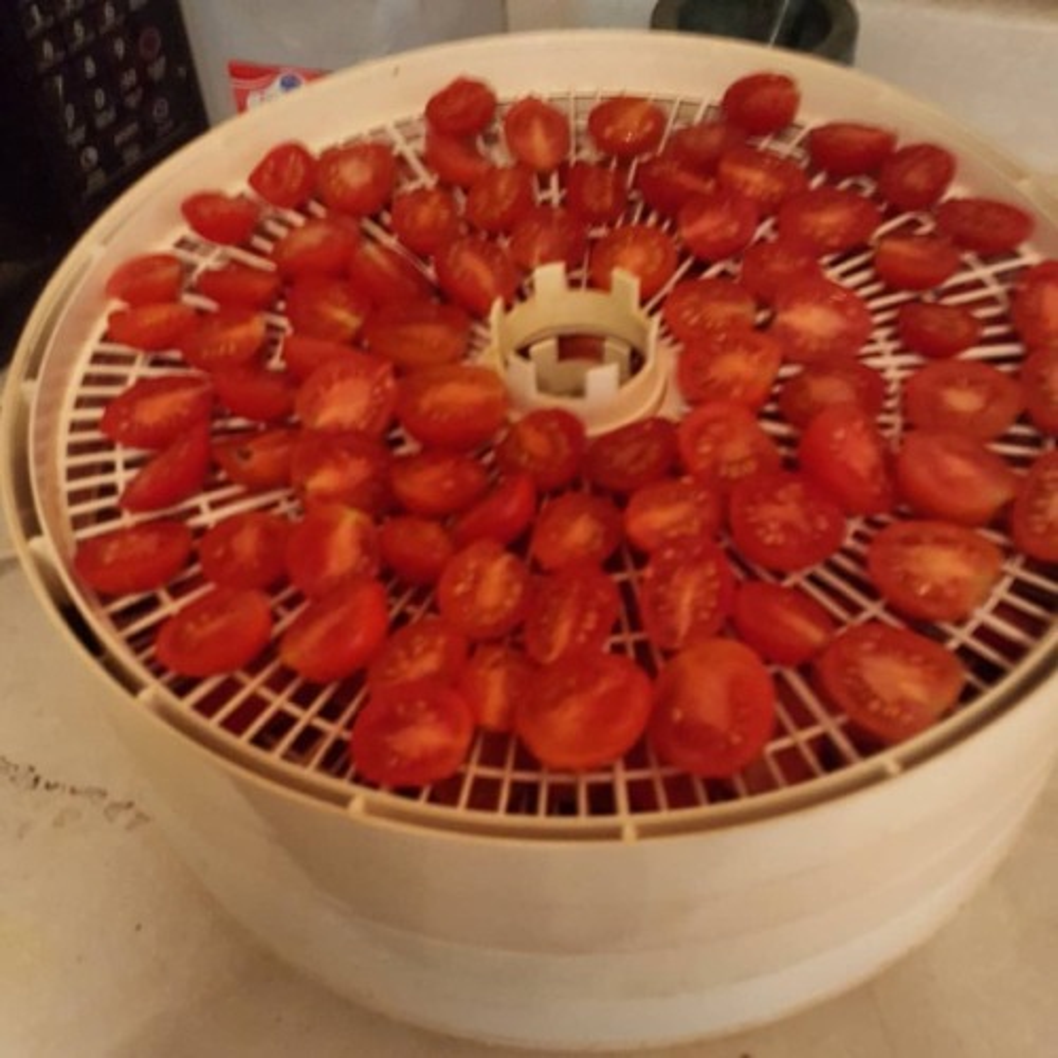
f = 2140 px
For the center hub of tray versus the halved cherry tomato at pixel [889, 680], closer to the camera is the halved cherry tomato.
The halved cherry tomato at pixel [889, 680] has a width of three centimetres.
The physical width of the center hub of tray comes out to five centimetres.
